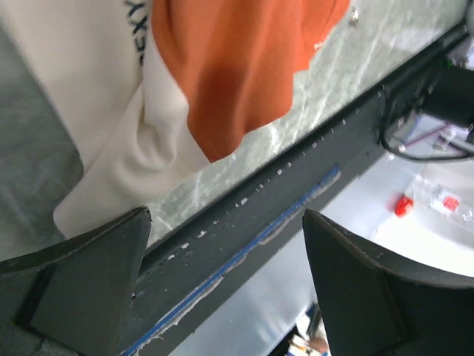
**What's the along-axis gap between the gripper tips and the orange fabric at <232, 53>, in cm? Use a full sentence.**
The approach depth from the fingertips to the orange fabric at <232, 53> is about 3.3 cm.

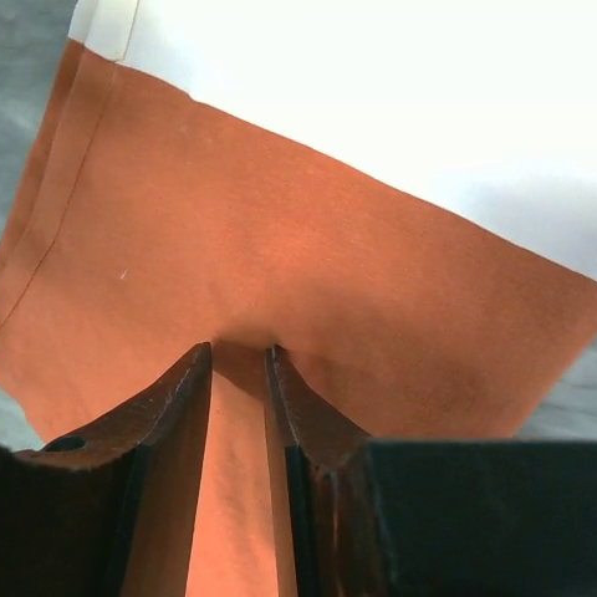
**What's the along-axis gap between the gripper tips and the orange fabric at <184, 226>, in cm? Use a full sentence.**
The approach depth from the fingertips to the orange fabric at <184, 226> is about 2.7 cm.

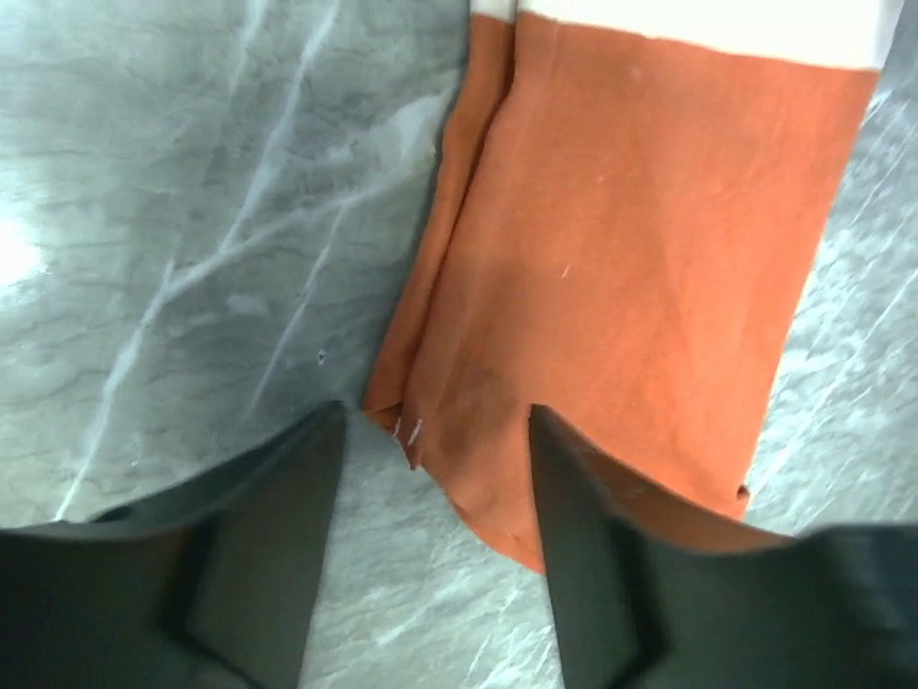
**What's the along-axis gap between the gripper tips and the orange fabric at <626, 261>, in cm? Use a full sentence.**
The approach depth from the fingertips to the orange fabric at <626, 261> is about 4.7 cm.

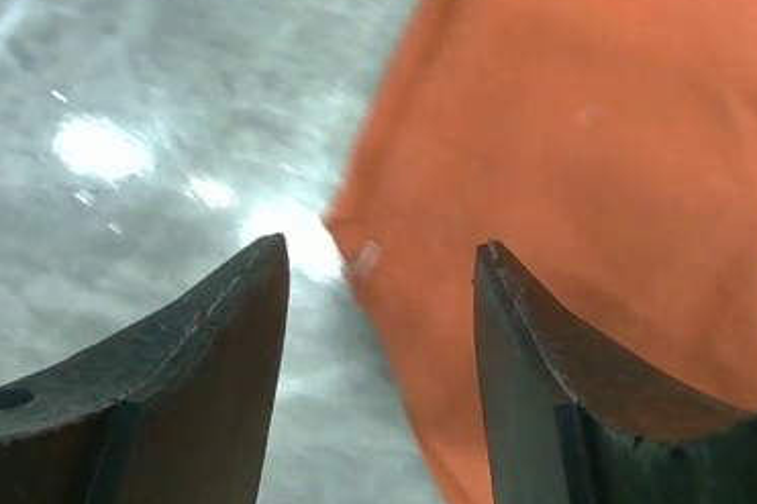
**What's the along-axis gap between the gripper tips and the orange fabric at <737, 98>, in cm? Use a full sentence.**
The approach depth from the fingertips to the orange fabric at <737, 98> is about 5.0 cm.

